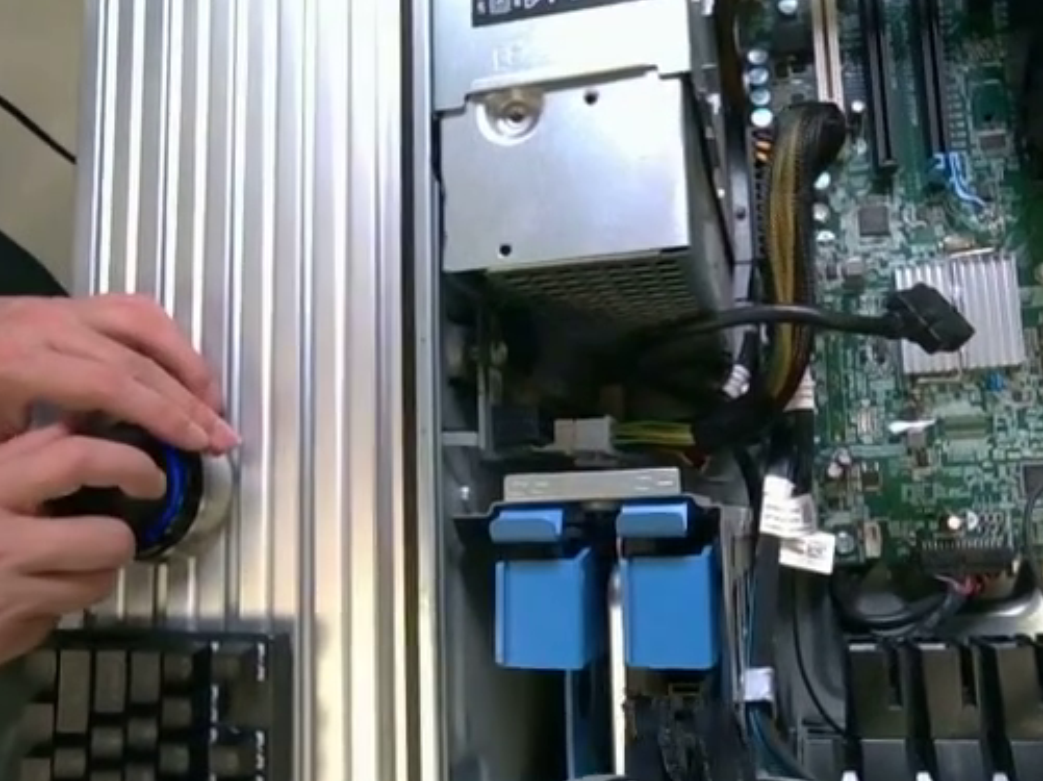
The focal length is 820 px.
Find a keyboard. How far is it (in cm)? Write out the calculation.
Location: (155, 771)
Edge pixels: (22, 769), (291, 776)
Apparent size = √((291 - 22)² + (776 - 769)²) = 269 px
True size ≈ 12.2 cm
Distance from the camera = focal length × true size / apparent size = 820 × 12.2 / 269 = 37.2 cm
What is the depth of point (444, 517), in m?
0.20
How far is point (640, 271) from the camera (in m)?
0.21
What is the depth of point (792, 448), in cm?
27.7
